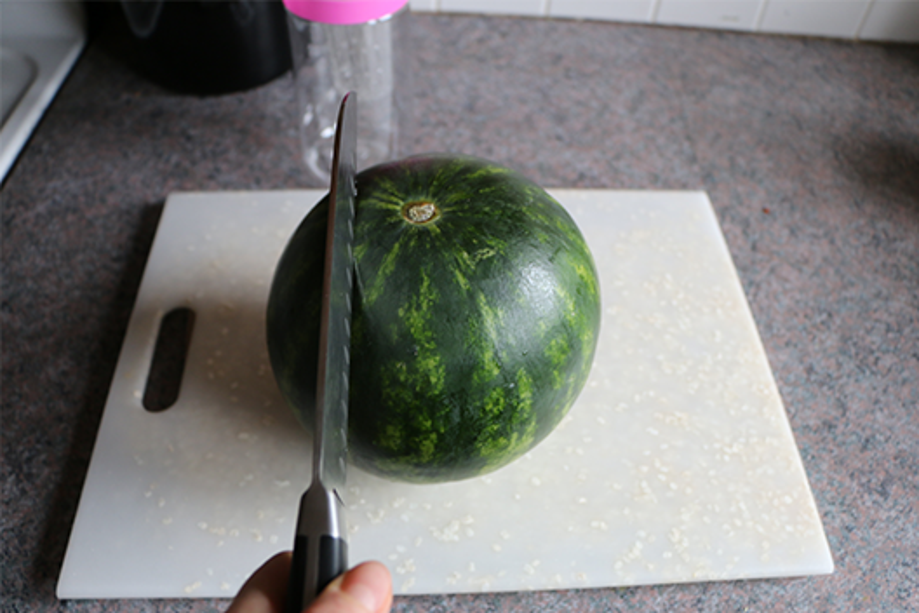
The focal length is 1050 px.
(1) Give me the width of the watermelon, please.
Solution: ~17.0 cm
